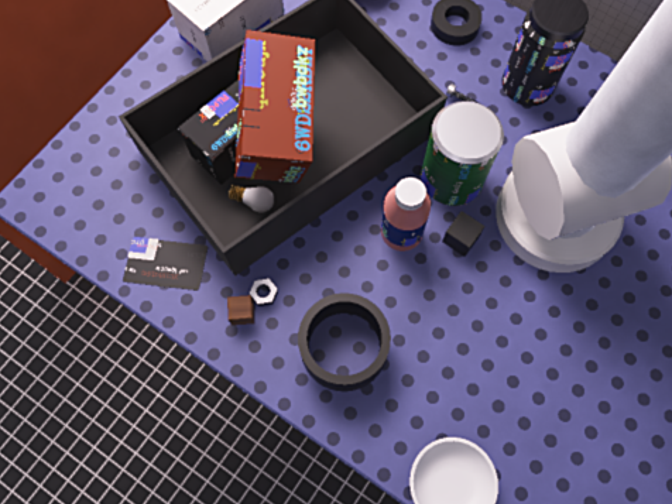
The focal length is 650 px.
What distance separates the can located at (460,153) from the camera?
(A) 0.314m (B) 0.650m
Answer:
(B) 0.650m
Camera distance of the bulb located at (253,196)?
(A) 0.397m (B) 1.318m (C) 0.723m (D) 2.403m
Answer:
(C) 0.723m
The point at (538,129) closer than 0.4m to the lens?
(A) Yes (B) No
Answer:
(B) No
